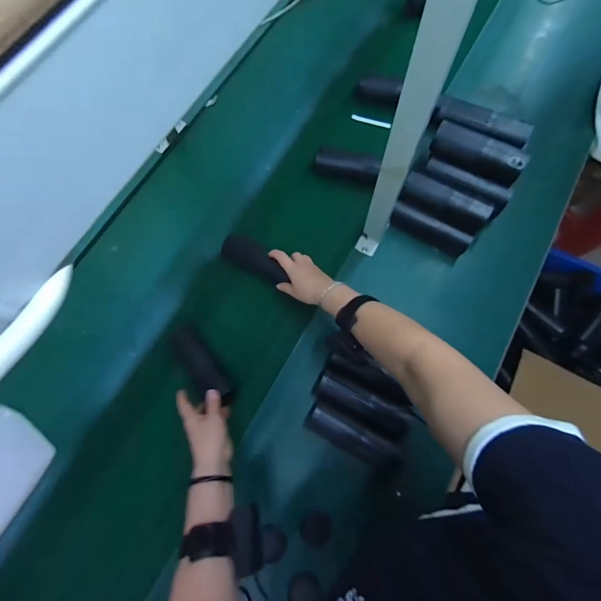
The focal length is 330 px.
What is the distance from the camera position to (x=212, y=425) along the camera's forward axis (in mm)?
497

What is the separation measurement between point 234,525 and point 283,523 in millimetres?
182

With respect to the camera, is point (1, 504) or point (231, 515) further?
point (231, 515)

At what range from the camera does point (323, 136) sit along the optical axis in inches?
32.63

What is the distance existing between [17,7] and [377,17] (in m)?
0.898

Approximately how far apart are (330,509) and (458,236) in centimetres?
53.8

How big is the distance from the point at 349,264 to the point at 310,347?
0.192 meters

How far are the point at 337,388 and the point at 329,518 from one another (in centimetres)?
21.0

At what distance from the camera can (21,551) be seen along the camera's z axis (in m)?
0.539

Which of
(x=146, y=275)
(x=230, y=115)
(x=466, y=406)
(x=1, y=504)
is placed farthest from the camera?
(x=230, y=115)

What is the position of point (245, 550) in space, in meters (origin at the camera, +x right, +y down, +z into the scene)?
(-0.066, 0.298, 0.397)

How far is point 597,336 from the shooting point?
1.092 meters

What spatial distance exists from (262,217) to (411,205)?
0.291 meters

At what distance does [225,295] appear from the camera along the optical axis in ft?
2.158

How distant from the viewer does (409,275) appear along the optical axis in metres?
0.687

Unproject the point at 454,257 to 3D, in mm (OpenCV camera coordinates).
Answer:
(304, -85, 658)

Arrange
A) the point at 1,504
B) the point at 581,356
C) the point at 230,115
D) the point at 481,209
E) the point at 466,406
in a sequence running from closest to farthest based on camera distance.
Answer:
1. the point at 1,504
2. the point at 466,406
3. the point at 481,209
4. the point at 230,115
5. the point at 581,356

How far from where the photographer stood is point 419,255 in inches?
26.54

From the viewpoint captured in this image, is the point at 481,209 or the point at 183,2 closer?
the point at 183,2

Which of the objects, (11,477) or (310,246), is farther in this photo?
(310,246)

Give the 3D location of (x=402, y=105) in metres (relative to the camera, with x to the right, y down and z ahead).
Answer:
(0.118, -0.225, 0.385)

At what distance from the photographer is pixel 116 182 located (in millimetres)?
100

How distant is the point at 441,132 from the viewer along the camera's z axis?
1.961 feet
